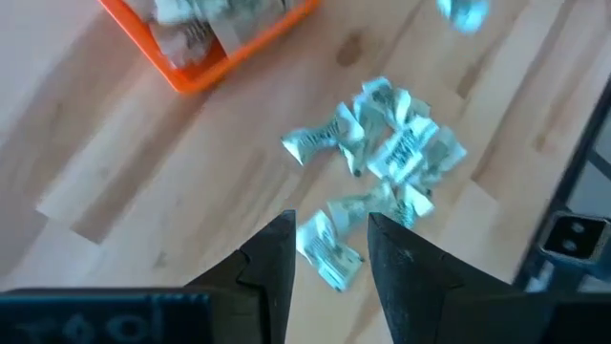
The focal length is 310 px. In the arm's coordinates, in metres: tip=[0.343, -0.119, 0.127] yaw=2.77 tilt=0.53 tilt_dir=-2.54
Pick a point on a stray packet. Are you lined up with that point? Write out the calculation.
Stray packet: at (336, 261)
Going straight down, the gripper lands at: (269, 214)
Gap right in the picture ~ 0.052 m
Gap up in the picture ~ -0.037 m
Picture right, in the arm's axes = (cos(yaw), sin(yaw)) = (cos(2.77), sin(2.77)) = (-0.932, 0.363)
Picture up, in the arm's axes = (-sin(yaw), cos(yaw)) = (-0.363, -0.932)
Move = gap right * picture right + gap up * picture up = 0.052 * (-0.932, 0.363) + (-0.037) * (-0.363, -0.932) = (-0.035, 0.053) m
Goal = tip + move = (0.343, -0.119) + (-0.035, 0.053) = (0.308, -0.066) m
Length of the move = sqrt((-0.035)**2 + 0.053**2) = 0.064 m
Lined up (within 0.02 m)? 0.064 >= 0.02, so no
